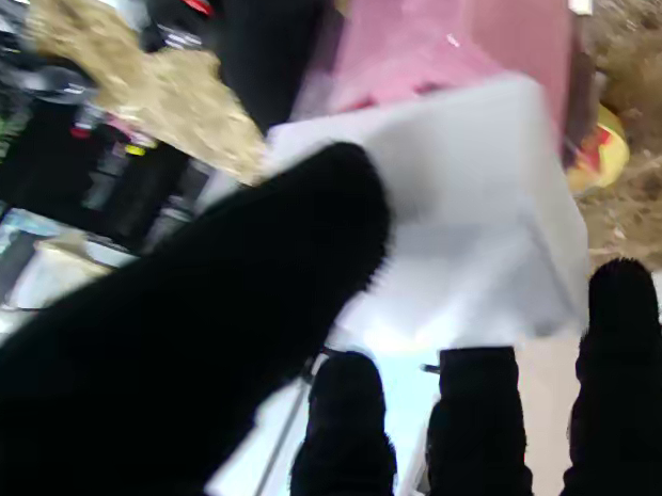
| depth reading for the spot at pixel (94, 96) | 32.3in. |
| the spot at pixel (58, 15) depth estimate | 26.9in. |
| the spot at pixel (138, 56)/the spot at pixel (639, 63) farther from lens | The spot at pixel (138, 56). |
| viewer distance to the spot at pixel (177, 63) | 26.3in. |
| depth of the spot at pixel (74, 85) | 31.9in. |
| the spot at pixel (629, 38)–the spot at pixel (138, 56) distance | 20.2in. |
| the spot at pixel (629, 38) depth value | 14.8in. |
